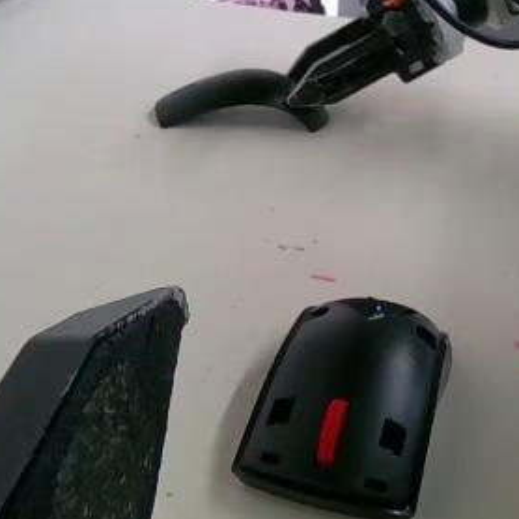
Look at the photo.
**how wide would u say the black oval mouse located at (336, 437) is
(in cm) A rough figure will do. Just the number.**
6

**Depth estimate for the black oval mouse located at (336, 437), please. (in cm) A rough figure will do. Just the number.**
22

